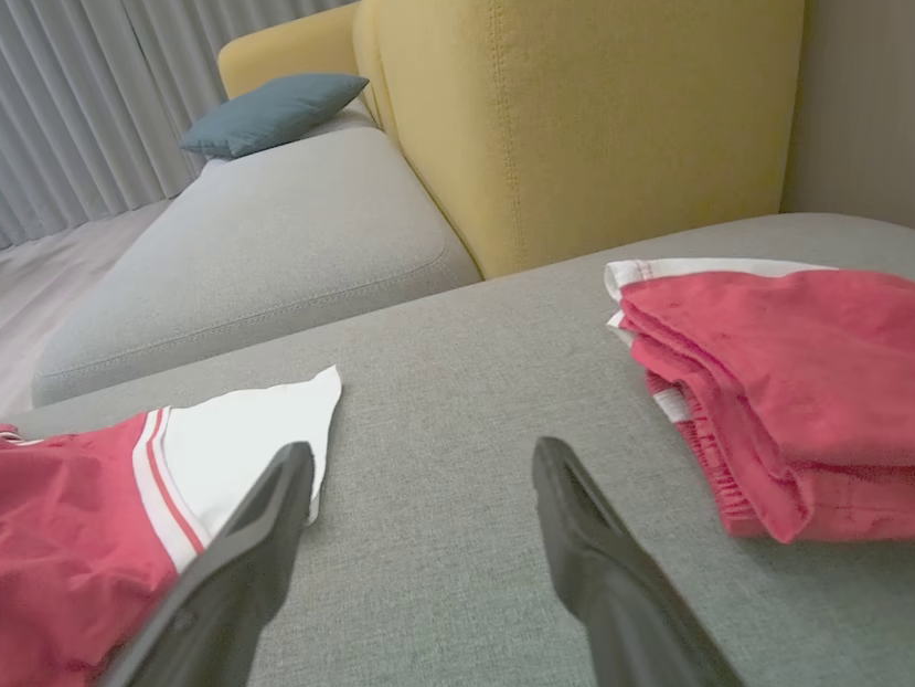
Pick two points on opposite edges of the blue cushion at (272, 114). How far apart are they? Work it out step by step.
Actual size: about 51.9 cm
Edges: (198, 152), (352, 75)
Size in pixels = sqrt((352 - 198)^2 + (152 - 75)^2) = 172 px
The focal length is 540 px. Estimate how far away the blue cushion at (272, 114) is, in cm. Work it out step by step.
Distance = focal length * actual size / size in pixels = 540 * 51.9 / 172 = 162.9 cm
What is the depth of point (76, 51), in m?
2.971
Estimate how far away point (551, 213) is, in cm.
53.4
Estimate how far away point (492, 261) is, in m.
0.621
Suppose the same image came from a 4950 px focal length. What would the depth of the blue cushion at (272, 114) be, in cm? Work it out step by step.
Distance = focal length * actual size / size in pixels = 4950 * 51.9 / 172 = 1493.6 cm
